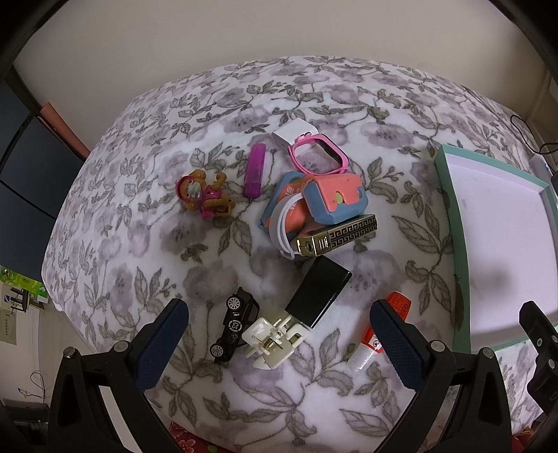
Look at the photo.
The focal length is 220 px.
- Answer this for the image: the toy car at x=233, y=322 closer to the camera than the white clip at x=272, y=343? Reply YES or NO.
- NO
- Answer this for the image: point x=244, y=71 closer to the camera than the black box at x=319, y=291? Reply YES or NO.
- NO
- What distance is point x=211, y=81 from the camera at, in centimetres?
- 39.2 centimetres
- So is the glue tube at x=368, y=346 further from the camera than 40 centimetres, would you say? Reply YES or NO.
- NO
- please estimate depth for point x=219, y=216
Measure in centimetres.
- 23.4 centimetres
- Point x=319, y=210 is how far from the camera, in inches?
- 6.4 inches
